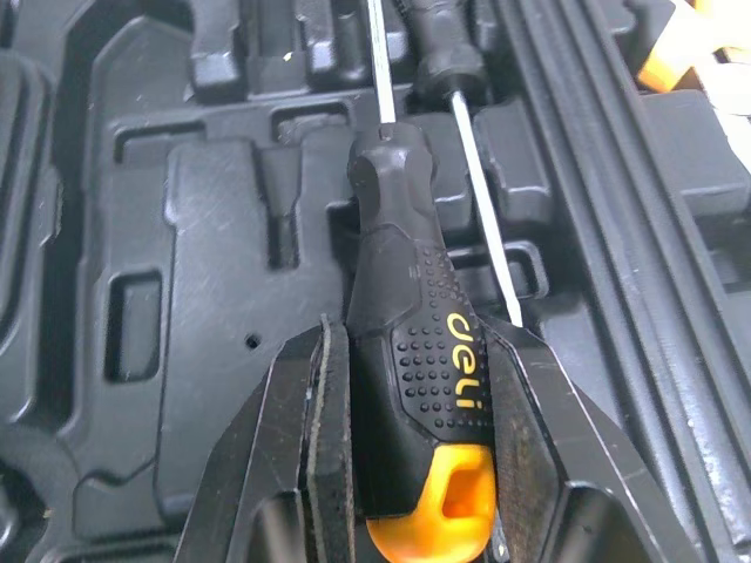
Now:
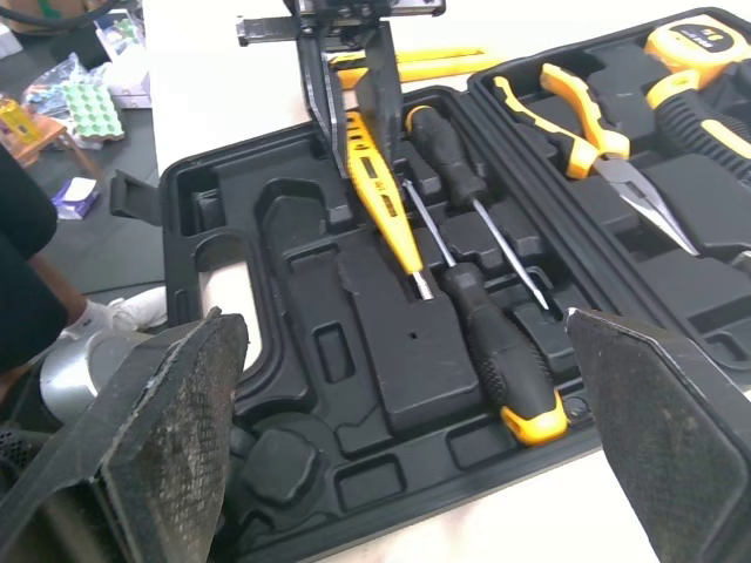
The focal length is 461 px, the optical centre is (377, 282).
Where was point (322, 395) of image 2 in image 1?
[85, 403]
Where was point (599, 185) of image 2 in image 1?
[693, 112]
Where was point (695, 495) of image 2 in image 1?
on the gripper
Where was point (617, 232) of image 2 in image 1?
[700, 214]
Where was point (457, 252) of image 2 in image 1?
hidden
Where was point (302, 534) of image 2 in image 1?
out of view
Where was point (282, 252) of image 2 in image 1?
[110, 121]
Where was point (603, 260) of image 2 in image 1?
[656, 270]
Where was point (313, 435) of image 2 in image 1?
[45, 481]
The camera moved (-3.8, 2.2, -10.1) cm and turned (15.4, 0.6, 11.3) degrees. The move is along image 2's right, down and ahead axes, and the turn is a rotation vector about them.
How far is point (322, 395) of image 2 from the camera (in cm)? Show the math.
Match in image 1: (85, 403)
Lens distortion: small
Without the rotation = (85, 403) rotated by (-15.4, -0.6, -11.3) degrees = (84, 617)
Parallax in x = 84 − 322 = -238 px
Pixels from centre = 84 − 377 = -293 px
Depth = (focal length × move right − pixels from centre × move ahead) ÷ parallax = (461 × (-3.8) − (-293) × (-10.1)) ÷ (-238) = (-1751.8 − 2959.3) ÷ (-238) = -4711.1 ÷ (-238) = 19.8 cm
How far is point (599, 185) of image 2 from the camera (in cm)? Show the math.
Match in image 1: (693, 112)
Lens distortion: small
Without the rotation = (693, 112) rotated by (-15.4, -0.6, -11.3) degrees = (639, 191)
Parallax in x = 639 − 599 = 40 px
Pixels from centre = 639 − 377 = 262 px
Depth = (focal length × move right − pixels from centre × move ahead) ÷ parallax = (461 × (-3.8) − 262 × (-10.1)) ÷ 40 = (-1751.8 − (-2646.2)) ÷ 40 = 894.4 ÷ 40 = 22.4 cm
